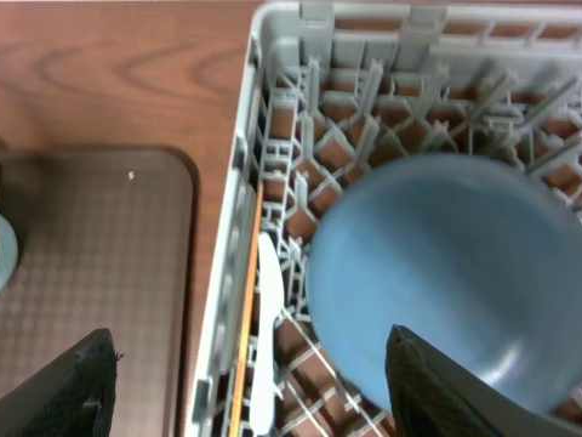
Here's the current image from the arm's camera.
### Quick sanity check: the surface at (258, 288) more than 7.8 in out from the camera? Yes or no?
yes

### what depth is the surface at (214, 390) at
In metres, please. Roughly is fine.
0.30 m

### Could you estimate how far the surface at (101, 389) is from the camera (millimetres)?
91 mm

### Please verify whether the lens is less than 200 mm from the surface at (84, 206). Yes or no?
no

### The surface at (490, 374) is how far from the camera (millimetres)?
240 mm

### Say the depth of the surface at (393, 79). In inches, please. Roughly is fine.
16 in

